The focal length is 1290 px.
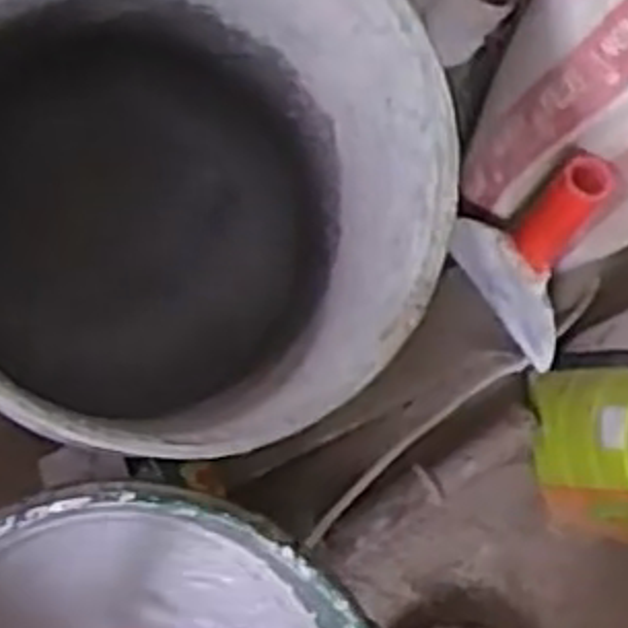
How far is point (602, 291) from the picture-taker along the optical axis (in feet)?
3.44

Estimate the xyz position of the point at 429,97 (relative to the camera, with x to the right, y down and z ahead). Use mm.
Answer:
(62, -117, 720)

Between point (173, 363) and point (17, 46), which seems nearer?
point (17, 46)

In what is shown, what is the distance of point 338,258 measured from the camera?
0.86 meters

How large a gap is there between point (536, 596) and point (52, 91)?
0.55 m

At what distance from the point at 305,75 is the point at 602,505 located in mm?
430

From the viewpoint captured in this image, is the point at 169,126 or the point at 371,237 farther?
the point at 169,126

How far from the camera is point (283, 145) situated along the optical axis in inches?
37.53

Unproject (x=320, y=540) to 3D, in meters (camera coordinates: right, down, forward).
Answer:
(0.005, 0.167, 0.947)

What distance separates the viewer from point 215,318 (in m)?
0.99

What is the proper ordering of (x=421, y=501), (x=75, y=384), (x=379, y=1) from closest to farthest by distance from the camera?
(x=379, y=1) < (x=75, y=384) < (x=421, y=501)

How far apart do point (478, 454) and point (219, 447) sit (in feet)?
1.26

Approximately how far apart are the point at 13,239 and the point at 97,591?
0.28m

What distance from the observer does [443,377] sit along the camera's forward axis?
3.371 feet

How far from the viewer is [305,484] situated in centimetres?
101.2

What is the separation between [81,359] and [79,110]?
170 mm

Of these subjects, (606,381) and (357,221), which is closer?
(357,221)

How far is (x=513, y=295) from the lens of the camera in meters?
0.99

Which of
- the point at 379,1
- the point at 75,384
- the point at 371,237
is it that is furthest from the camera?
the point at 75,384

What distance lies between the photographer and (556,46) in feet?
2.74

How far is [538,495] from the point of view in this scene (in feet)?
3.38

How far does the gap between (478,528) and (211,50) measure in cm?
41.8

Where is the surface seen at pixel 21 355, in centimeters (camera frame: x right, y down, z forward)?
(-19.3, 2.7, 84.6)
